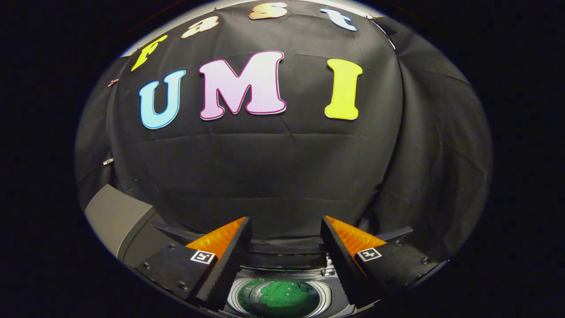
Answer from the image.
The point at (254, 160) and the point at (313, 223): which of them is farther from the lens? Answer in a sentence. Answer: The point at (313, 223) is the more distant one.
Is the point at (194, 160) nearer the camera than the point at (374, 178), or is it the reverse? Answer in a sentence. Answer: That's the point at (194, 160).
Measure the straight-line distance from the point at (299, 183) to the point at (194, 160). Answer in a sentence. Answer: They're about 51.1 cm apart.
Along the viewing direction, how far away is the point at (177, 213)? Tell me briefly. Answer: Depth: 71.5 cm.
